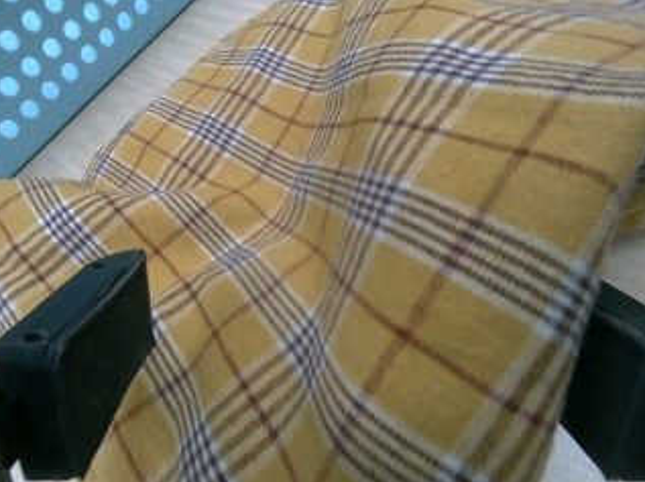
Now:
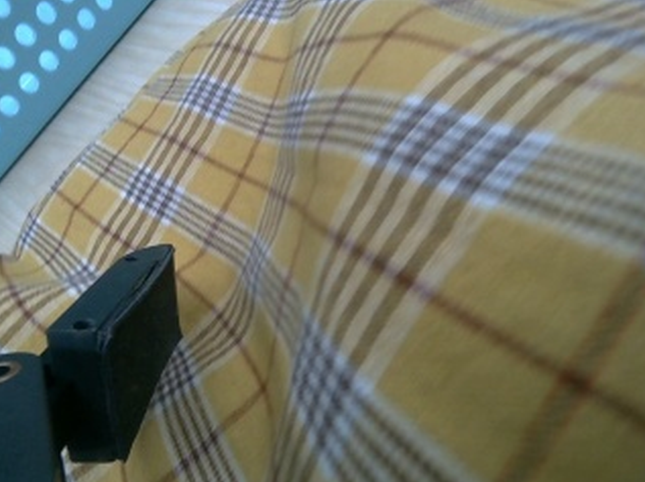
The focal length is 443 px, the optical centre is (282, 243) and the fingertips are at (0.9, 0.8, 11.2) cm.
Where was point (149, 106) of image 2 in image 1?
[211, 70]
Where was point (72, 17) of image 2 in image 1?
[129, 3]
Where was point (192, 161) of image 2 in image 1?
[251, 109]
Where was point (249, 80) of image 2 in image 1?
[300, 51]
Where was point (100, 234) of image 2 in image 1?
[171, 163]
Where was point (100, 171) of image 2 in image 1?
[169, 117]
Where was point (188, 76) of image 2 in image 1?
[247, 47]
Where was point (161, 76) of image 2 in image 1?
[220, 49]
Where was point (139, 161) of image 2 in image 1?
[205, 109]
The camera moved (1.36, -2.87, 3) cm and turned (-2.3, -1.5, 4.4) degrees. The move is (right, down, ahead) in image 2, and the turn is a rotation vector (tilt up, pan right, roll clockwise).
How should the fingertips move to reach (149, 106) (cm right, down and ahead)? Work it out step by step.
Match in image 1: (211, 70)
Lens distortion: small
Without the rotation = (211, 70) rotated by (2.3, 1.5, -4.4) degrees = (208, 56)
Shift in x = 208 - 149 = 59 px
Pixels from centre = 208 - 282 = -74 px
Depth = (focal length * move right - pixels from centre * move ahead) / shift = (443 * 1.36 - (-74) * 3) / 59 = (602.48 - (-222)) / 59 = 824.48 / 59 = 14.0 cm
Right of the camera = (x - centre x) * depth / focal length = (149 - 282) * 14.0 / 443 = -4.2 cm
Down from the camera = (y - centre y) * depth / focal length = (106 - 243) * 14.0 / 443 = -4.3 cm
From the fingertips = (right, down, depth) - fingertips = (-4.2, -4.3, 14.0) - (0.9, 0.8, 11.2) = (-5.1, -5.1, 2.8) cm
If I closed now, would that point be between the fingertips? no
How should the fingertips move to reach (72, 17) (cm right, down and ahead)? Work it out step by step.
Match in image 1: (129, 3)
Lens distortion: small
Without the rotation = (129, 3) rotated by (2.3, 1.5, -4.4) degrees = (120, -6)
Shift in x = 120 - 72 = 48 px
Pixels from centre = 120 - 282 = -162 px
Depth = (focal length * move right - pixels from centre * move ahead) / shift = (443 * 1.36 - (-162) * 3) / 48 = (602.48 - (-486)) / 48 = 1088.48 / 48 = 22.7 cm
Right of the camera ~ -10.9 cm
Down from the camera ~ -11.7 cm
From the fingertips = (right, down, depth) - fingertips = (-10.9, -11.7, 22.7) - (0.9, 0.8, 11.2) = (-11.8, -12.5, 11.5) cm
If I closed now, would that point be between the fingertips? no
